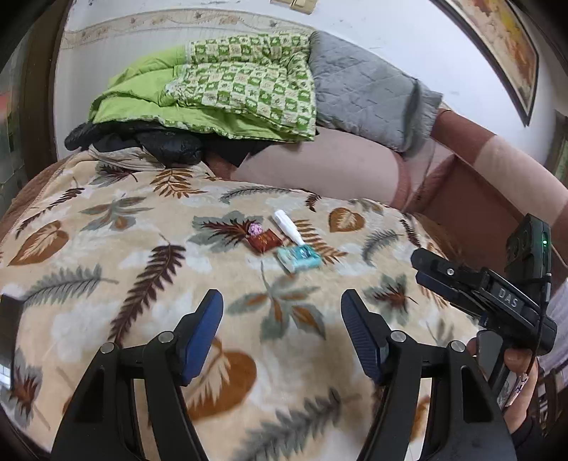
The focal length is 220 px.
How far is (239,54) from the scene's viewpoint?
1.770 feet

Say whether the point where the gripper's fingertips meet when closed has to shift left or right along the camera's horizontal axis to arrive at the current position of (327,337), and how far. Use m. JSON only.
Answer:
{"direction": "right", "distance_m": 0.071}

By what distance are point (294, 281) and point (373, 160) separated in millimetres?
604

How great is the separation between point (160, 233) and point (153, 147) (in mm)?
264

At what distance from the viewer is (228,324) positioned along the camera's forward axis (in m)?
0.288

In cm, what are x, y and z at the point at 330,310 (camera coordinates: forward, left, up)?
(36.0, -8.2, -13.0)

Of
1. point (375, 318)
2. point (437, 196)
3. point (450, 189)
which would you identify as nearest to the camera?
point (375, 318)

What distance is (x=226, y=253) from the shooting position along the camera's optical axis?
389 millimetres

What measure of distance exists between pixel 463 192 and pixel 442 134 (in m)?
0.293

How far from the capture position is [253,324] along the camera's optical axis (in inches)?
11.80

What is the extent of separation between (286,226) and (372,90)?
2.132 ft

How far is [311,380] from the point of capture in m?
0.249

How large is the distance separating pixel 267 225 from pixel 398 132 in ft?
2.376

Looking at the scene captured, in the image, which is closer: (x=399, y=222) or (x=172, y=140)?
(x=172, y=140)

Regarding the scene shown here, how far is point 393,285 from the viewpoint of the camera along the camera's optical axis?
45.1 centimetres

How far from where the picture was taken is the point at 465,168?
0.659 metres

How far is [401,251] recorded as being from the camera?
56.4 centimetres

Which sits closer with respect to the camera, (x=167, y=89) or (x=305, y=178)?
(x=167, y=89)

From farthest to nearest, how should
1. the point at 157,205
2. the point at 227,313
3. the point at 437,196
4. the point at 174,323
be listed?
the point at 437,196 > the point at 157,205 > the point at 227,313 > the point at 174,323

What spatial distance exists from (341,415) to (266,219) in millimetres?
420

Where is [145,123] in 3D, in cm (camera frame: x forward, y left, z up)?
(43.5, 36.2, 29.8)

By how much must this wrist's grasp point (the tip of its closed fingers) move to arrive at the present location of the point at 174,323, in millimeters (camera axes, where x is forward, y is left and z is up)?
(125, 149, -86)

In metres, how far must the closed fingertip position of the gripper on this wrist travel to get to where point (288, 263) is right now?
0.272

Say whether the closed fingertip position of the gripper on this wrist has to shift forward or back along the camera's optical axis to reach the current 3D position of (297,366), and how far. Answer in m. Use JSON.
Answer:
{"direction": "forward", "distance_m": 0.132}

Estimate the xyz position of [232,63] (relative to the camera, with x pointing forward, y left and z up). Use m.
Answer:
(0.533, 0.165, 0.564)

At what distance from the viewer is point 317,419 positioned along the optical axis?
0.670ft

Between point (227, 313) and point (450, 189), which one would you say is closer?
point (227, 313)
